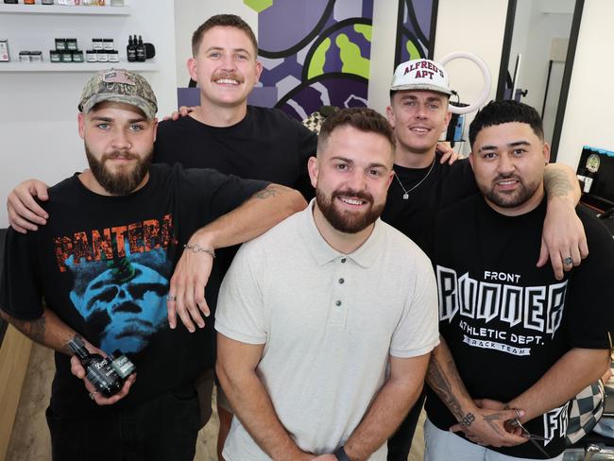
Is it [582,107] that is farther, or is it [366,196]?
[582,107]

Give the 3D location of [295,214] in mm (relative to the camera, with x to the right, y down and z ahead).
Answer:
(-33, -44, 1587)

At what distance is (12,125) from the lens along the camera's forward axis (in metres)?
4.16

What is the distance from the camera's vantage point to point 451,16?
4.73 m

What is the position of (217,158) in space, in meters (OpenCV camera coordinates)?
(-0.33, -0.27, 2.07)

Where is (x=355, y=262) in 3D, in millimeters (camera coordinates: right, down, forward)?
(131, 85, 1505)

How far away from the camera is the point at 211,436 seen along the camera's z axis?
2854 mm

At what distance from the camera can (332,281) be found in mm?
1493

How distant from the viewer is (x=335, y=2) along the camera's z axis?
591 cm

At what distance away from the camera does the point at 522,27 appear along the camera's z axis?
4.02 m

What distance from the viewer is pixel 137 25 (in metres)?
4.08

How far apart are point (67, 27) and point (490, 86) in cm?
307

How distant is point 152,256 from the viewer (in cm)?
167

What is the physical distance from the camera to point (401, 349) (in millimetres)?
1555

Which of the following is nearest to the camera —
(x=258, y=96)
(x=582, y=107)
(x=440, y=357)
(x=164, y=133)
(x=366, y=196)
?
(x=366, y=196)

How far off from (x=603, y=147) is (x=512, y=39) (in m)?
1.11

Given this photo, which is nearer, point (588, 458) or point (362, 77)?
point (588, 458)

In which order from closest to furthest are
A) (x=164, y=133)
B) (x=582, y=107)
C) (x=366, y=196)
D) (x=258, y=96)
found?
(x=366, y=196)
(x=164, y=133)
(x=582, y=107)
(x=258, y=96)

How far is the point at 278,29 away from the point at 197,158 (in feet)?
13.5

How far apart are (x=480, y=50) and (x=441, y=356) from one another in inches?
132

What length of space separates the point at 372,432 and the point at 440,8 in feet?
13.8

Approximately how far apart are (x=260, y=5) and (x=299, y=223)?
4652 millimetres

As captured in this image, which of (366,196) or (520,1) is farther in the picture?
(520,1)
